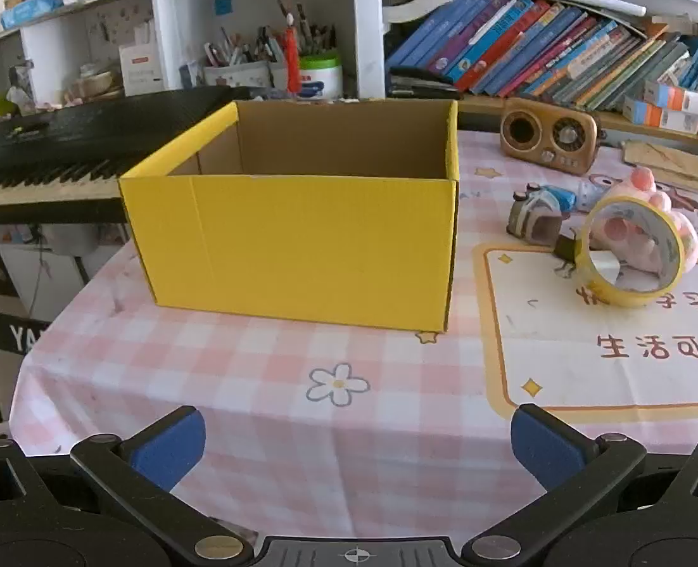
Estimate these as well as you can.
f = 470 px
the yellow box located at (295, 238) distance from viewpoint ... 0.308m
